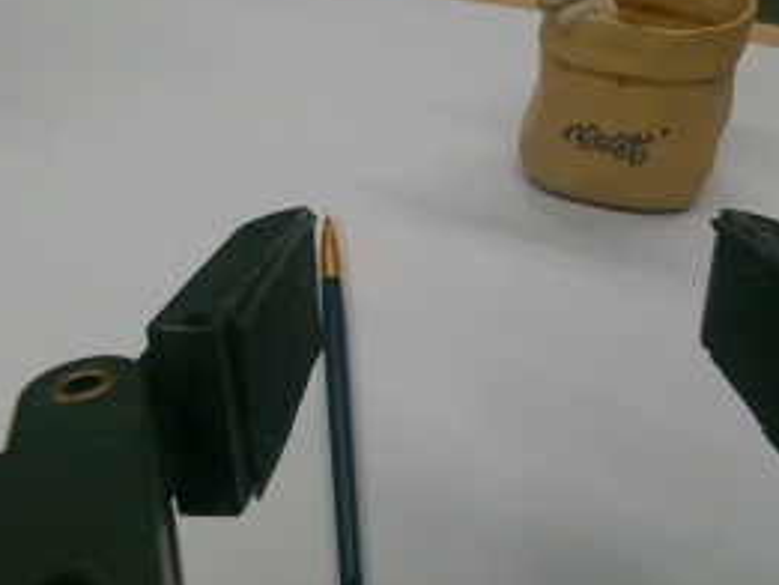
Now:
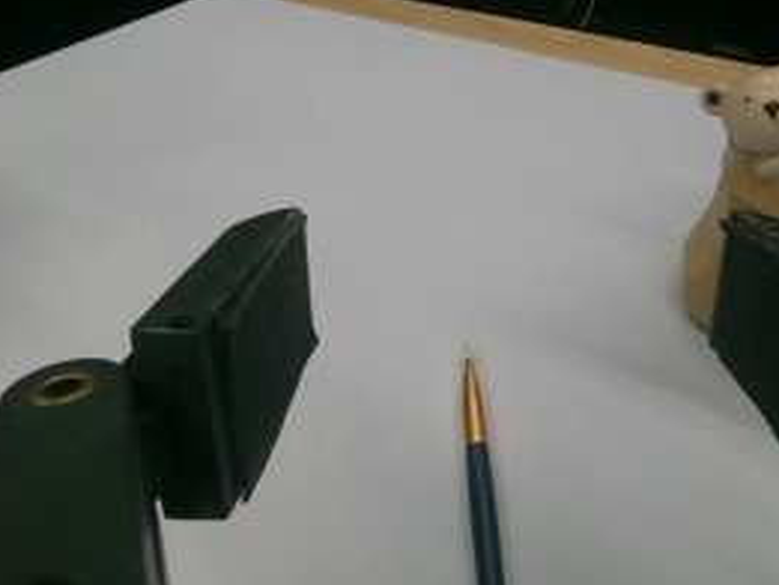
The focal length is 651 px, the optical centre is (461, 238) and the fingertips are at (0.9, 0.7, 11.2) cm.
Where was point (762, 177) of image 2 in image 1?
[563, 27]
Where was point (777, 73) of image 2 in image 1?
out of view
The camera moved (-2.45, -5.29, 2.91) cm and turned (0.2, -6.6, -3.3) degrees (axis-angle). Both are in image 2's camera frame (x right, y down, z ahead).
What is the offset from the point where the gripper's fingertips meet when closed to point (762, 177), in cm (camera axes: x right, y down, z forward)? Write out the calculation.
Same point in image 1: (563, 27)
Lens distortion: small
Without the rotation = (563, 27) rotated by (-0.2, 6.6, 3.3) degrees = (654, 33)
Parallax in y = 33 - 177 = -144 px
Pixels from centre = 33 - 238 = -205 px
Depth = (focal length · move down - pixels from centre · move ahead) / parallax = (651 · (-5.29) - (-205) · 2.91) / (-144) = (-3443.79 - (-596.55)) / (-144) = -2847.24 / (-144) = 19.8 cm
Right of the camera = (x - centre x) · depth / focal length = (762 - 461) · 19.8 / 651 = 9.2 cm
Down from the camera = (y - centre y) · depth / focal length = (177 - 238) · 19.8 / 651 = -1.9 cm
From the fingertips = (right, down, depth) - fingertips = (9.2, -1.9, 19.8) - (0.9, 0.7, 11.2) = (8.3, -2.6, 8.6) cm
Between the fingers? no
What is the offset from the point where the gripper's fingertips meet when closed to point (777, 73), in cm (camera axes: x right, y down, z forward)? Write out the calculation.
Same point in image 1: out of view, so can't triangulate
Depth ≈ 18.8 cm
Right of the camera = (x - centre x) · depth / focal length = (777 - 461) · 18.8 / 651 = 9.1 cm
Down from the camera = (y - centre y) · depth / focal length = (73 - 238) · 18.8 / 651 = -4.8 cm
From the fingertips = (right, down, depth) - fingertips = (9.1, -4.8, 18.8) - (0.9, 0.7, 11.2) = (8.2, -5.5, 7.6) cm
Between the fingers? no
